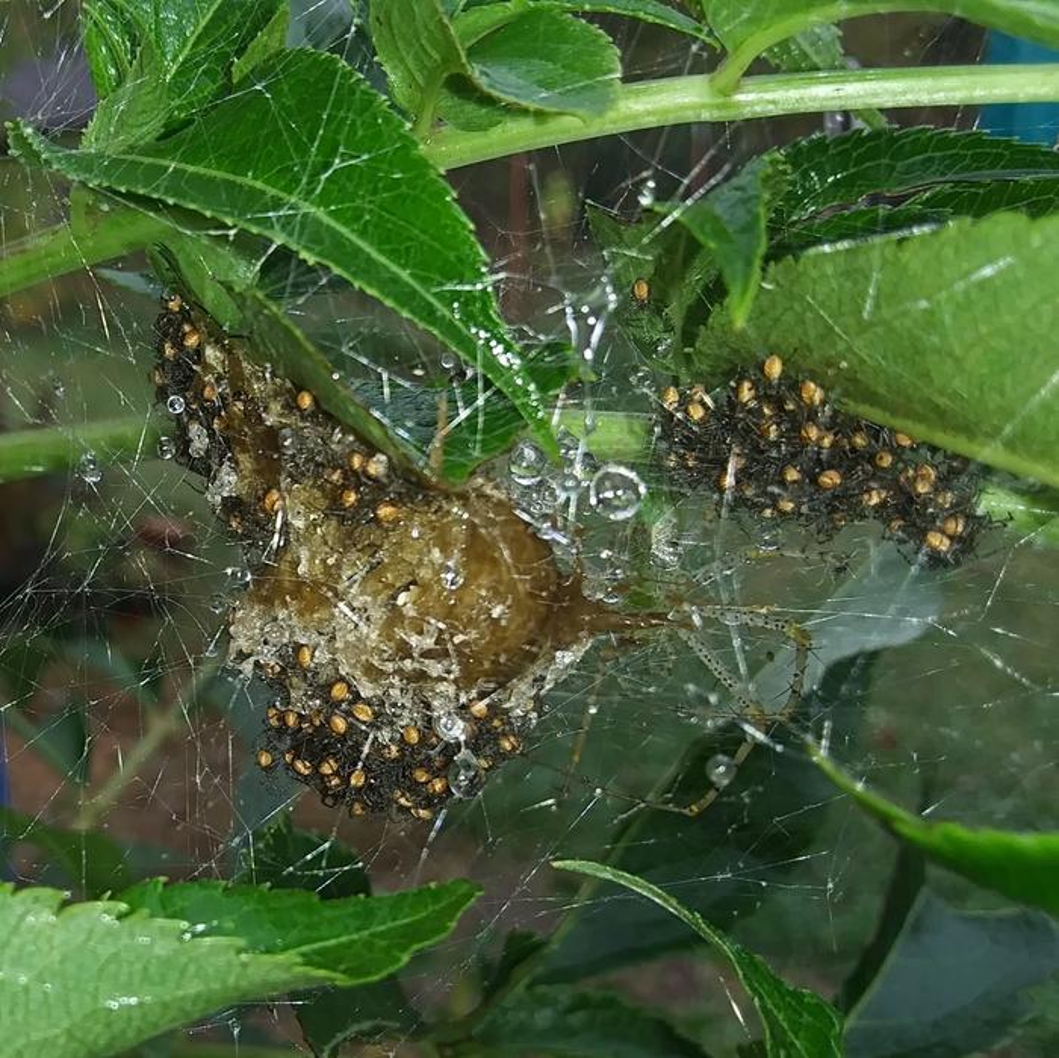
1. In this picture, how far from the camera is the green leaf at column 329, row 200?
111 mm
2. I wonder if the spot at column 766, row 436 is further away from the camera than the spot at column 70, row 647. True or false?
false
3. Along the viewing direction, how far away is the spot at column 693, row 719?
151 mm
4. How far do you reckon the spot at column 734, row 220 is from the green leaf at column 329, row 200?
26 mm
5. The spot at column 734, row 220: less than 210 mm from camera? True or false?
true
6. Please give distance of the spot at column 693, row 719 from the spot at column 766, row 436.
33 mm
